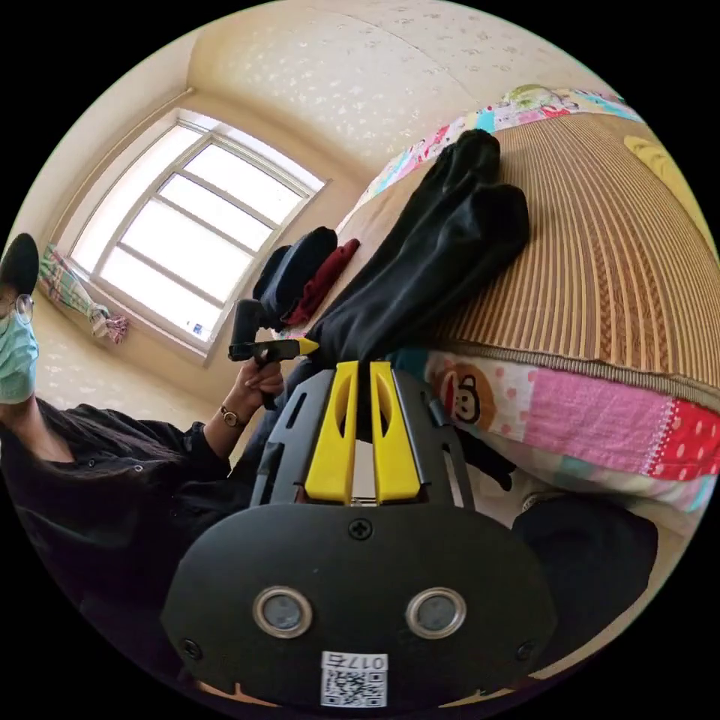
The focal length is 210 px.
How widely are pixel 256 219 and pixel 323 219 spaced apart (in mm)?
590

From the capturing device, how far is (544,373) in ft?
0.385

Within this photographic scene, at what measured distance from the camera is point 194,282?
1337mm

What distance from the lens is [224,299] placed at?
59.47 inches

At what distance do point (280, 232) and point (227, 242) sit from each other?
46.2 centimetres

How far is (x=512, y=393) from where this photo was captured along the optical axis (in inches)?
5.44

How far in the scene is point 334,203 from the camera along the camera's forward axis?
5.015ft

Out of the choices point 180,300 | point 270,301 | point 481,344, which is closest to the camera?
point 481,344

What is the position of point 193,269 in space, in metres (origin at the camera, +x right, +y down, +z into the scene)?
(-1.368, -0.798, 1.303)

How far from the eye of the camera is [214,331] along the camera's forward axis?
1.495m

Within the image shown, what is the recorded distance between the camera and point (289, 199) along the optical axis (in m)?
1.512

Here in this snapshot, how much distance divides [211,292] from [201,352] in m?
0.517

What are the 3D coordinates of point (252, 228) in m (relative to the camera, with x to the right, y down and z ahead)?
(-0.922, -1.188, 1.441)

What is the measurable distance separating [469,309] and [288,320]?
0.608 m

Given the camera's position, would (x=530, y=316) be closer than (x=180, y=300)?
Yes

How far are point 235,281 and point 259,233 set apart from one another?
47.0 centimetres

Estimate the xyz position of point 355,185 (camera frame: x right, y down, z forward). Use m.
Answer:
(-0.029, -1.657, 1.504)

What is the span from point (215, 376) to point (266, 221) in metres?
1.425

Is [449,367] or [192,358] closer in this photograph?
[449,367]

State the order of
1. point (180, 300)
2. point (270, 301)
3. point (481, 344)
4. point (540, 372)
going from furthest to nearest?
point (180, 300), point (270, 301), point (481, 344), point (540, 372)

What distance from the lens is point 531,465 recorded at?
12.9cm

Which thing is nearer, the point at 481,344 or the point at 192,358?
the point at 481,344

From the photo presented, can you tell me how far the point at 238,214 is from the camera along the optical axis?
1340 mm
